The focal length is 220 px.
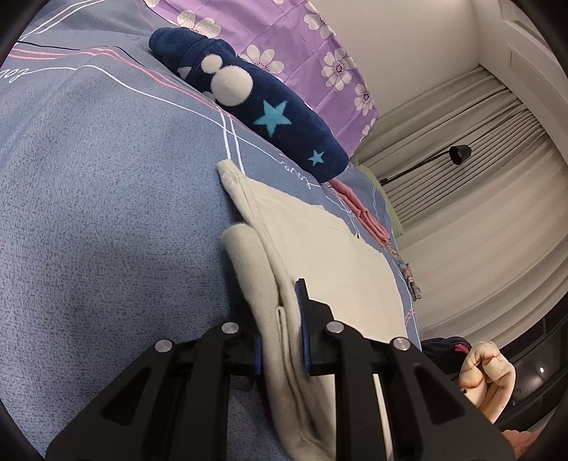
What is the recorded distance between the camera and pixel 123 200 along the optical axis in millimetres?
80

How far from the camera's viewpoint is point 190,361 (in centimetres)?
6.2

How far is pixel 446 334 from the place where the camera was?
3.309ft

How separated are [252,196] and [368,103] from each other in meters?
1.428

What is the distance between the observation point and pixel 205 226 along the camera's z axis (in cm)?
11.3

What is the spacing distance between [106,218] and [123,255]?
1.8 centimetres

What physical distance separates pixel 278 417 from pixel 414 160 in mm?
1715

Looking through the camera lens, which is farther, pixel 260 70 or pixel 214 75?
pixel 260 70

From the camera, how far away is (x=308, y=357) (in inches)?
2.68

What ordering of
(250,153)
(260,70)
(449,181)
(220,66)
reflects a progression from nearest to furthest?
(250,153) < (220,66) < (260,70) < (449,181)

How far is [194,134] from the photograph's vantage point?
14.3 cm

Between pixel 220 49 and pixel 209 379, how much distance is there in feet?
1.170

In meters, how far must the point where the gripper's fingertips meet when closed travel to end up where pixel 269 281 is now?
0.034

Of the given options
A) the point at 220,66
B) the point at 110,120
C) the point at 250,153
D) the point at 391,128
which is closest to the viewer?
the point at 110,120

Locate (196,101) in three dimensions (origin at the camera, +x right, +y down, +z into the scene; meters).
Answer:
(-0.081, -0.125, 0.172)

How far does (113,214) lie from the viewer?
7.3 centimetres

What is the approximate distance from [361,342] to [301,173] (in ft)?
0.870

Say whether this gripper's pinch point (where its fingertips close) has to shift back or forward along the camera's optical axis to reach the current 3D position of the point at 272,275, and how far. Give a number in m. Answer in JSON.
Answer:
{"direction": "back", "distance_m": 0.028}

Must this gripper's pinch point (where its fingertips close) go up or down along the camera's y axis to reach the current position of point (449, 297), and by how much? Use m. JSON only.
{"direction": "down", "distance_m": 0.385}

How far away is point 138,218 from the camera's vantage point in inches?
3.26

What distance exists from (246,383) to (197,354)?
36mm

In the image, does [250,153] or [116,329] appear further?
[250,153]

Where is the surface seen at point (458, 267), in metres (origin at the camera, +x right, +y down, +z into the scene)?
(1.099, 0.227, 1.004)

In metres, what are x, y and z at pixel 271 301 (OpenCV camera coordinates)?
(-0.004, 0.031, 0.092)

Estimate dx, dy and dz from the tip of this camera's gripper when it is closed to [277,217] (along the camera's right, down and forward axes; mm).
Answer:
(-2, -45, 32)

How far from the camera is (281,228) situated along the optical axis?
159 millimetres

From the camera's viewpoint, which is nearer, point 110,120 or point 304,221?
point 110,120
